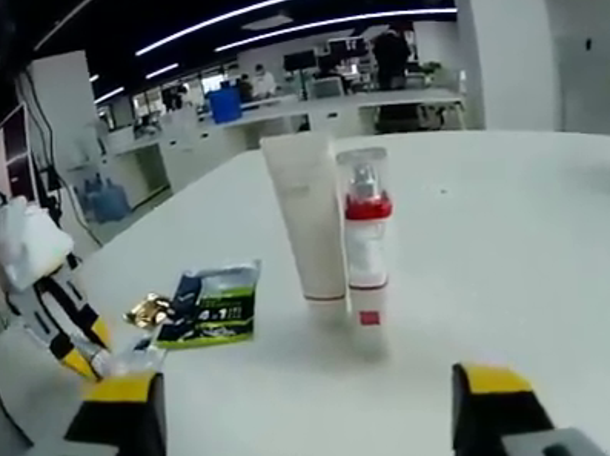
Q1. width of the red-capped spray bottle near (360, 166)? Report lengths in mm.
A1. 30 millimeters.

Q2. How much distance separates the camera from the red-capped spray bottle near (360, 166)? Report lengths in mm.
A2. 237 millimeters.

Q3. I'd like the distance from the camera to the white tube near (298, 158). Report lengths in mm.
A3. 250 millimeters.

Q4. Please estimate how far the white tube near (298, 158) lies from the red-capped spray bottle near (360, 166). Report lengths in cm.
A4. 4.9 centimeters.

